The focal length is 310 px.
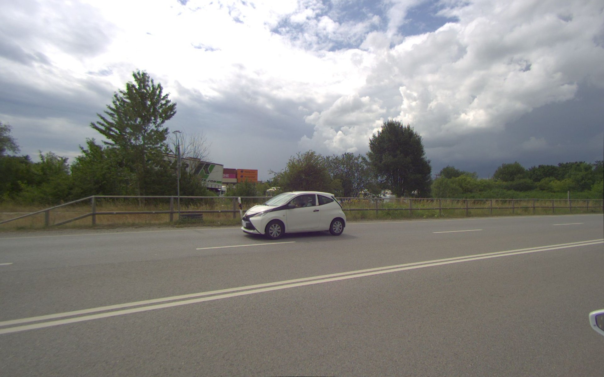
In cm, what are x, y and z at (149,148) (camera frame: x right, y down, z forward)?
(-1115, -295, 2226)

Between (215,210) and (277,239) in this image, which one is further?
(215,210)

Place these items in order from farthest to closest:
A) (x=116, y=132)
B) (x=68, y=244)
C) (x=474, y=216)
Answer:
(x=116, y=132)
(x=474, y=216)
(x=68, y=244)

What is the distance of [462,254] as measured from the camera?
7499 mm

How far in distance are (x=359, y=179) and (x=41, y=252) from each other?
78.2 feet

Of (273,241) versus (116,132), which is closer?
(273,241)

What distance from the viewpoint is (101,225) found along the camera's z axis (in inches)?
421

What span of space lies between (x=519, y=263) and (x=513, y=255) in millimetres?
975

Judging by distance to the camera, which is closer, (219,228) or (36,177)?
(219,228)

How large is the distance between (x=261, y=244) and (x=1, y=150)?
24594 millimetres

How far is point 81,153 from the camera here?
23.5 metres

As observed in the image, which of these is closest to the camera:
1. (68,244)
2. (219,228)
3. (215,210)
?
(68,244)

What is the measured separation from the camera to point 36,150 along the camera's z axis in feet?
70.1

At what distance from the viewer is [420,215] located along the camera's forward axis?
1805 centimetres

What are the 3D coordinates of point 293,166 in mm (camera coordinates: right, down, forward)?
(-817, -1750, 23358)

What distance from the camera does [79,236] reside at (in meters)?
8.91

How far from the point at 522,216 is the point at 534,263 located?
1494cm

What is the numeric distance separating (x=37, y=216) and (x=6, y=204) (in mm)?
9017

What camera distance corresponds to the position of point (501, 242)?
31.3 feet

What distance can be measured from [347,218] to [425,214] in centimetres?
942

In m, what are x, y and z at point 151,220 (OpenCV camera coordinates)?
(-5.82, 1.08, 11.75)

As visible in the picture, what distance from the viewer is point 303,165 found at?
2391 cm

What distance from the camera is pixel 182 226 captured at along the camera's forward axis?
11.1 meters
